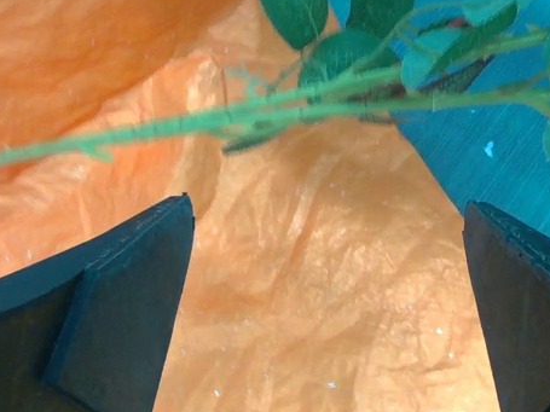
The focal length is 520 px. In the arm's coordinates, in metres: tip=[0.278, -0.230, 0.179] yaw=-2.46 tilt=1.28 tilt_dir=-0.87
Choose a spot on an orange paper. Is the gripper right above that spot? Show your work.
Orange paper: at (42, 11)
Where the gripper would land: (340, 289)
Error right in the image ≈ -0.132 m
Error up in the image ≈ 0.107 m
Image right, in the arm's axes = (cos(yaw), sin(yaw)) = (cos(-2.46), sin(-2.46)) = (-0.777, -0.630)
Image up, in the arm's axes = (-sin(yaw), cos(yaw)) = (0.630, -0.777)
Move = error right × image right + error up × image up = -0.132 × (-0.777, -0.630) + 0.107 × (0.630, -0.777) = (0.170, 0.000) m
New position = tip + move = (0.278, -0.230) + (0.170, 0.000) = (0.448, -0.230) m
Length of the move = √(0.170² + 0.000²) = 0.170 m
Lined up (within 0.02 m)? 0.170 ≥ 0.02, so no
